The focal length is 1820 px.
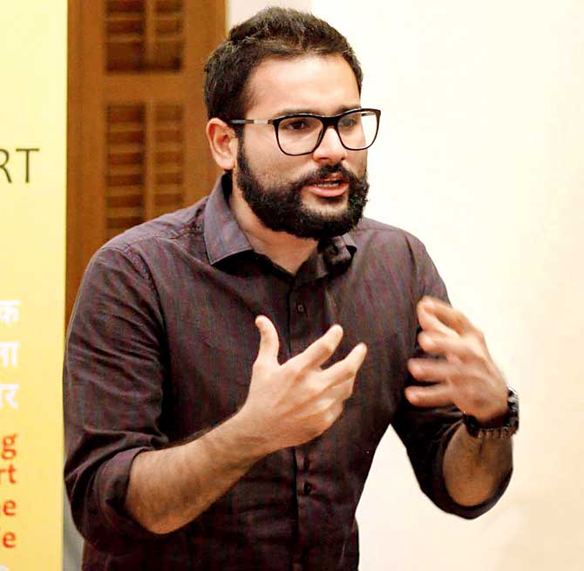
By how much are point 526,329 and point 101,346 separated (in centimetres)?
171

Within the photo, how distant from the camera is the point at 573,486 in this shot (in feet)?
13.2

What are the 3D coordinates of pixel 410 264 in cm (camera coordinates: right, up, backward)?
(21, 4, -330)

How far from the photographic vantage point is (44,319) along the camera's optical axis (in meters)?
4.30

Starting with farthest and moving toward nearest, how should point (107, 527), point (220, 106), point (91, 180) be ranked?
point (91, 180), point (220, 106), point (107, 527)

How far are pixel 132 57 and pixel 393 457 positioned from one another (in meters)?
1.67

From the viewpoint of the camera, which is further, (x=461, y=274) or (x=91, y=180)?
(x=91, y=180)

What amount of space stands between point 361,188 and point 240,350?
34 centimetres

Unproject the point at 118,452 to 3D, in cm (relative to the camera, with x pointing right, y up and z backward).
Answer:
(-25, -24, -263)

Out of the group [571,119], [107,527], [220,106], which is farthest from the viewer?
[571,119]

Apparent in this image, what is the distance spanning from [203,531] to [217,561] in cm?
5

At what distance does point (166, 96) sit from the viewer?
18.0 feet

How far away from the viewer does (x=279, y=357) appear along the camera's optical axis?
2975 mm

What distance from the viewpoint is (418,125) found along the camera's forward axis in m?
4.48

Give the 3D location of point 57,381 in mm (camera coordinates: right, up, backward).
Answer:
(-557, -227, -4320)

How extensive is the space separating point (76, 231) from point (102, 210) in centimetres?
11

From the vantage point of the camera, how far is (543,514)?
413 cm

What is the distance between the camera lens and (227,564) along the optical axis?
2818mm

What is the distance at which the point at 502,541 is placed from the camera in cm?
427

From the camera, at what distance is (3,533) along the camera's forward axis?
4.18 meters

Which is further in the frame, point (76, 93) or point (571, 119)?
point (76, 93)

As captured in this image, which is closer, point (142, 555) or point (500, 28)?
point (142, 555)

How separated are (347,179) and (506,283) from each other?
4.80 ft
